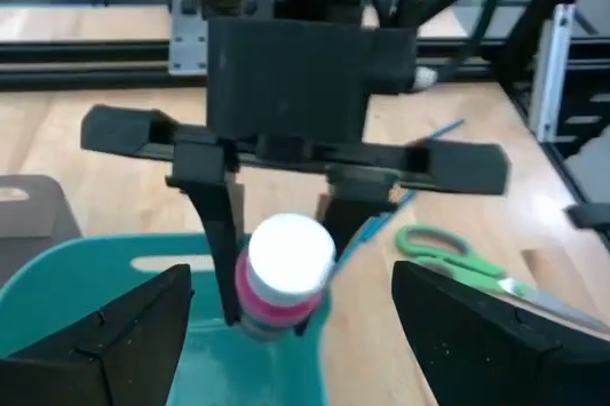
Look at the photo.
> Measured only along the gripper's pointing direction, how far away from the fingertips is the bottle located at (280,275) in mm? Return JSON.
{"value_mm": 6}
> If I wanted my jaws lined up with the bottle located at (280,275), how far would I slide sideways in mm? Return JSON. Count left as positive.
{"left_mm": 2}
